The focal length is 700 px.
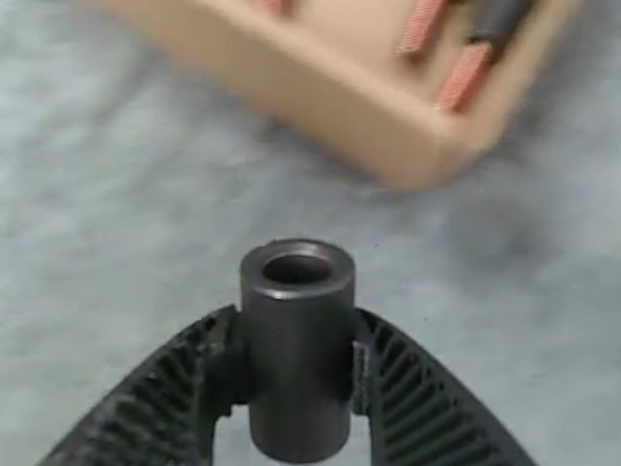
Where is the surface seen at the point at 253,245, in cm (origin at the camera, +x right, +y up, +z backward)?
(-2.0, -0.4, -24.7)

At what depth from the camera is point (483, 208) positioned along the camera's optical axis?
0.834 feet

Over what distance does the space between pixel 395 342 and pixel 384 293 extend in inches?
4.97

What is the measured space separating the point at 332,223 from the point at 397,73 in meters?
0.059

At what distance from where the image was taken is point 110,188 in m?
0.249

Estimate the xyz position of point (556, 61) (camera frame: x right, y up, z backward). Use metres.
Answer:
(0.094, 0.065, -0.265)

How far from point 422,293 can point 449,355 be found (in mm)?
24

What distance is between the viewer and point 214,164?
250 millimetres

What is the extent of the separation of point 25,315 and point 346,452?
0.388 ft

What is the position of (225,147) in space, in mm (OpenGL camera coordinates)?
(-30, 30, -251)

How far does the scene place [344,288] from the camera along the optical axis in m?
0.122

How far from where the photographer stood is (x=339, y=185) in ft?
0.825

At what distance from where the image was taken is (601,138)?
0.854 feet

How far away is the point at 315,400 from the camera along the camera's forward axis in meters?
0.127

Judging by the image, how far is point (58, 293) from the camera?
0.244 meters

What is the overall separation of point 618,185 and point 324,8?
0.127 metres

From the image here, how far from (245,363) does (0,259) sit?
15.5 centimetres

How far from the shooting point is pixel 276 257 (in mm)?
132
